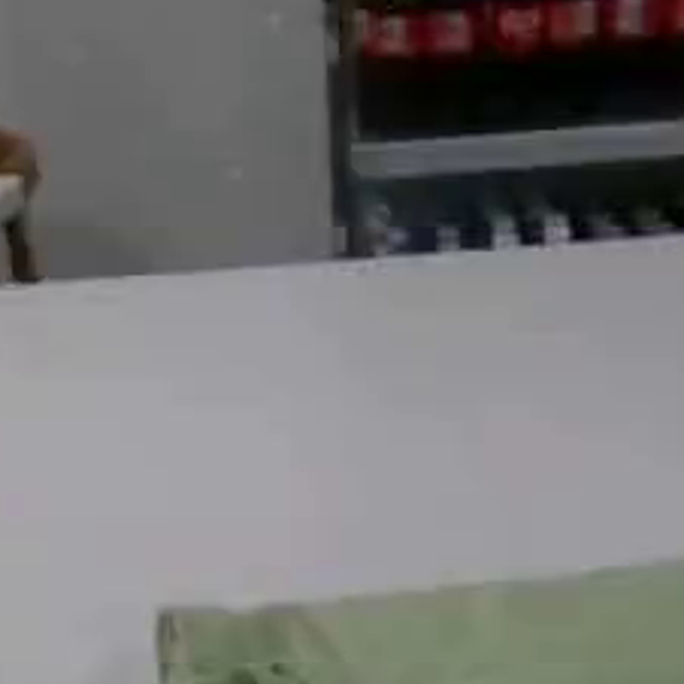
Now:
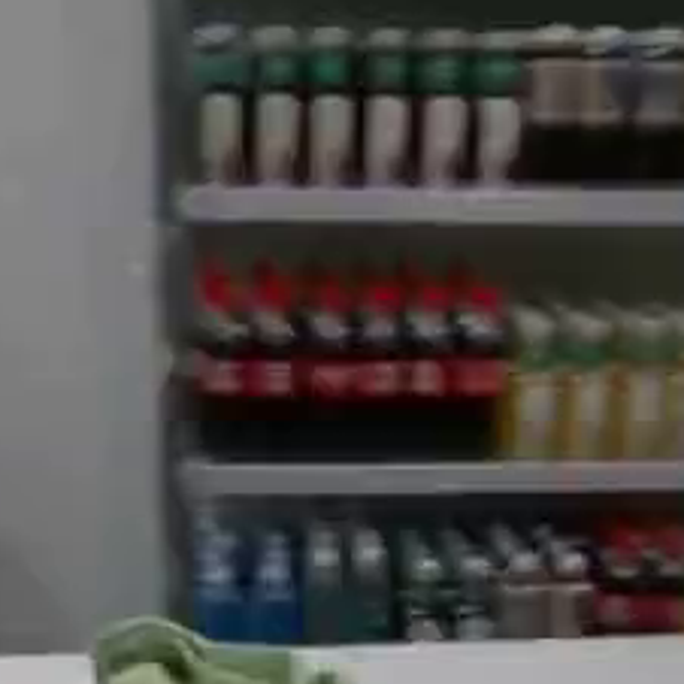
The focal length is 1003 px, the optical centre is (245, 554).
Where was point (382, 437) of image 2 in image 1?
[576, 97]
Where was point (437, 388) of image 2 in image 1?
[644, 28]
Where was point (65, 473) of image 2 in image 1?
[222, 190]
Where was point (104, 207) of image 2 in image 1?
out of view
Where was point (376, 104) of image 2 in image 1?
out of view
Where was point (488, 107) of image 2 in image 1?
out of view
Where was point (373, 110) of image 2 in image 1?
out of view
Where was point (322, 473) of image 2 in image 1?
[507, 142]
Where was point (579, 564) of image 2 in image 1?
out of view
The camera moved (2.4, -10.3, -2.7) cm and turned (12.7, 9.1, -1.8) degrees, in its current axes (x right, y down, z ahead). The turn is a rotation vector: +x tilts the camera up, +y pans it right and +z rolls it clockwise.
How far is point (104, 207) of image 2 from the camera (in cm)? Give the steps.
In image 1: out of view, so can't triangulate
Estimated depth ≈ 178.5 cm
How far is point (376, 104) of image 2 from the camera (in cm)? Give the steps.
In image 1: out of view, so can't triangulate
Estimated depth ≈ 126.6 cm
